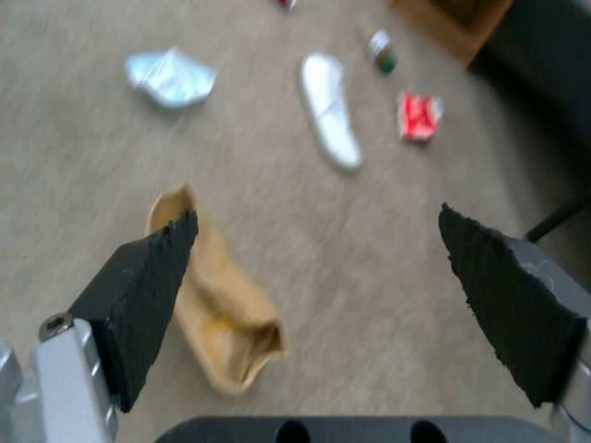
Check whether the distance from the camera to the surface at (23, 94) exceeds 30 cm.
Yes.
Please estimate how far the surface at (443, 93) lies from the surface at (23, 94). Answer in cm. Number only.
108.0
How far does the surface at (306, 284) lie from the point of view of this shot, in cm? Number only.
42.1
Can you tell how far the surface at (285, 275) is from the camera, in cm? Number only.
41.2
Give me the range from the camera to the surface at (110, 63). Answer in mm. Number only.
453
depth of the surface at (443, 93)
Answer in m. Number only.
1.016
